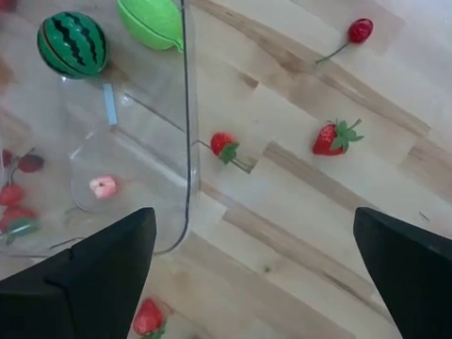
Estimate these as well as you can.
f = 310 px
**how much further forward from fingertips to the ribbed bright green fruit seen at (x=72, y=40)
(A) 4.0 in (B) 2.0 in (C) 8.0 in**
(C) 8.0 in

**How far forward until the jaws are level with the strawberry seen at (x=337, y=135)?
(A) 4.8 in (B) 3.0 in (C) 12.2 in (D) 7.7 in**
(D) 7.7 in

**What 3D move, in the hand's own frame, puts the fingertips on the stem seen at (x=346, y=43)?
(A) right by 4.1 in; down by 2.6 in; forward by 9.7 in (B) left by 4.1 in; down by 2.6 in; forward by 9.7 in (C) right by 4.1 in; up by 2.6 in; forward by 9.7 in (D) left by 4.1 in; up by 2.6 in; forward by 9.7 in**
(C) right by 4.1 in; up by 2.6 in; forward by 9.7 in

**What's the lateral misalignment of the red fruit seen at (x=147, y=324) relative to the jaws?
(A) left by 4.1 in (B) right by 4.1 in**
(A) left by 4.1 in

